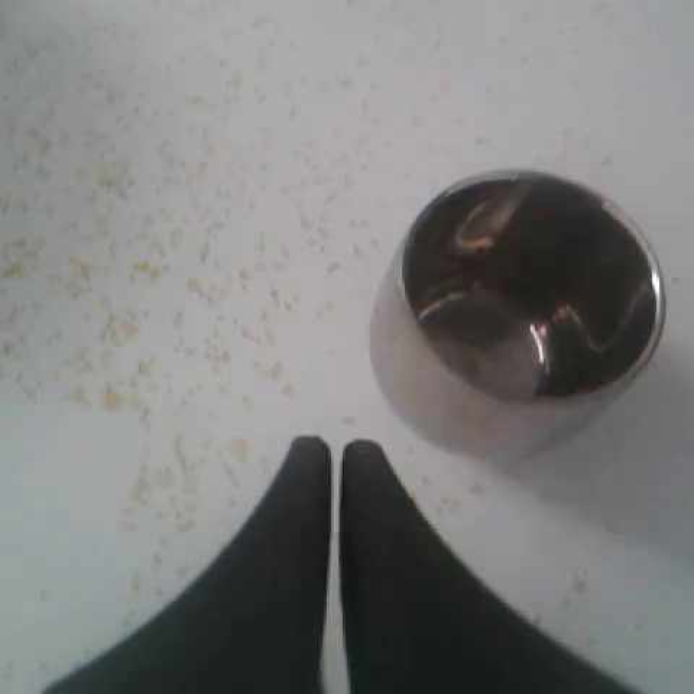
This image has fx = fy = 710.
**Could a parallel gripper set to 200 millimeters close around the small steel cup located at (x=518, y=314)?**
yes

